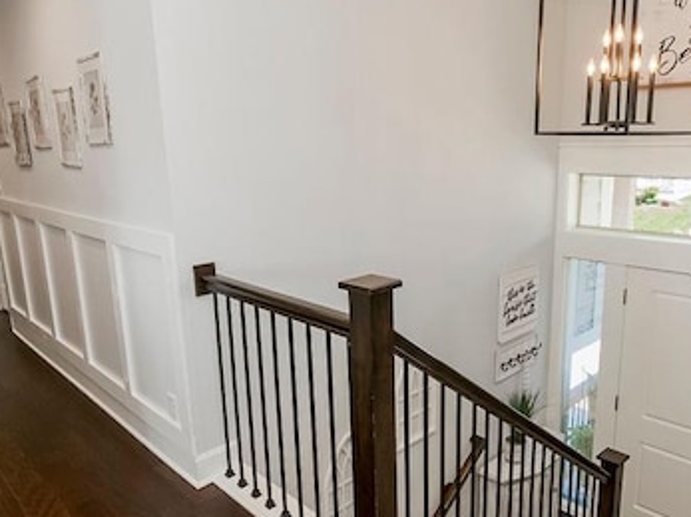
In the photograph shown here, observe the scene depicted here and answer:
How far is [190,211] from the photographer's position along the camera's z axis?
235 centimetres

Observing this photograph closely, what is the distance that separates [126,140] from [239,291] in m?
0.85

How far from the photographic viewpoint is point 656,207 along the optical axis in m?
3.93

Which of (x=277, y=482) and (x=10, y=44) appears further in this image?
(x=10, y=44)

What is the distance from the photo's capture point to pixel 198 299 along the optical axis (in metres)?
2.42

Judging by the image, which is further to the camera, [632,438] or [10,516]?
[632,438]

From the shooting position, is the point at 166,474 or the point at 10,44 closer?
the point at 166,474

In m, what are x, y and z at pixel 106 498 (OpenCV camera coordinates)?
(-0.95, 0.96, 2.43)

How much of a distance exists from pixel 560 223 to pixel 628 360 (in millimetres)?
1095

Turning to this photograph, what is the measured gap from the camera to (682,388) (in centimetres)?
383

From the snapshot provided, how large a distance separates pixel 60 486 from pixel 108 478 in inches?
7.1

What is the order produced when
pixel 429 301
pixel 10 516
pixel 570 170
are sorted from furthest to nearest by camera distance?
pixel 570 170 > pixel 429 301 > pixel 10 516

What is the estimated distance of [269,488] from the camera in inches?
92.8

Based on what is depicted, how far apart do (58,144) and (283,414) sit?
5.97 feet

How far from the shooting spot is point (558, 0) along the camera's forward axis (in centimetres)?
405

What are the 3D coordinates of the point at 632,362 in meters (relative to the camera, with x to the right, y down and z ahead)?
(2.04, 0.74, 4.07)

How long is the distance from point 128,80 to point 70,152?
87 centimetres

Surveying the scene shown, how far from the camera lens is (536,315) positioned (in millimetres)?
4295

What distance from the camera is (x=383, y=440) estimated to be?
1.78 meters

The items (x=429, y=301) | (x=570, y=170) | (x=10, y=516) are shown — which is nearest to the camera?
(x=10, y=516)

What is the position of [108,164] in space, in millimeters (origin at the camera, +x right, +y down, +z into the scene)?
(-1039, -416, 2725)

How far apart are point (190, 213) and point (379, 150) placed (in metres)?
1.09

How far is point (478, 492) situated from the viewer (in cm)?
387
